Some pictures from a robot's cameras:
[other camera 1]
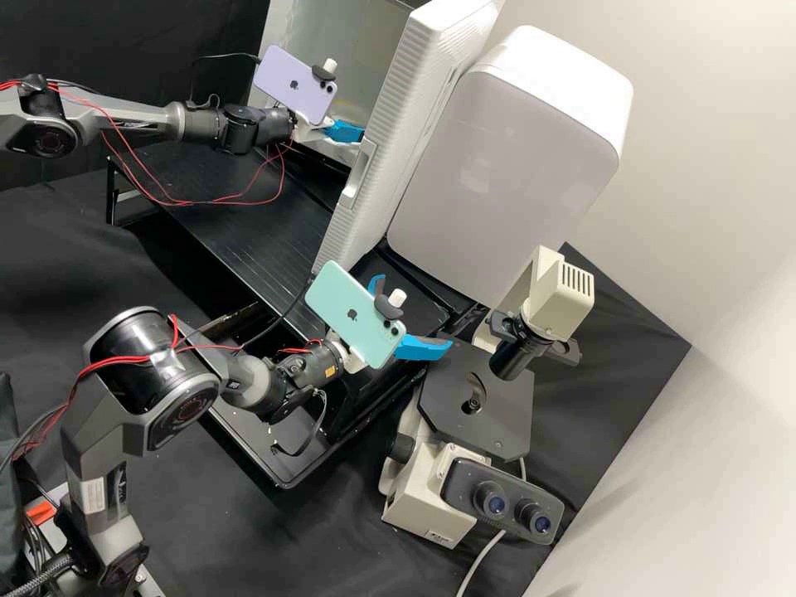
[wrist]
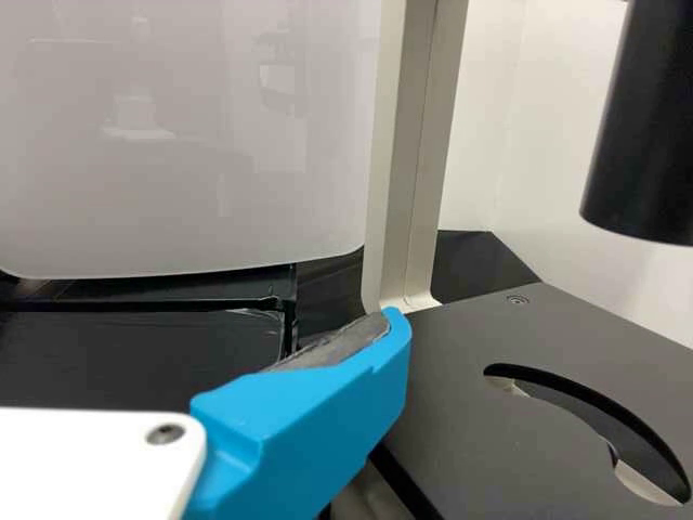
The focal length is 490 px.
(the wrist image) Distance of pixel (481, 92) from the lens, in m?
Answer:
approx. 0.766 m
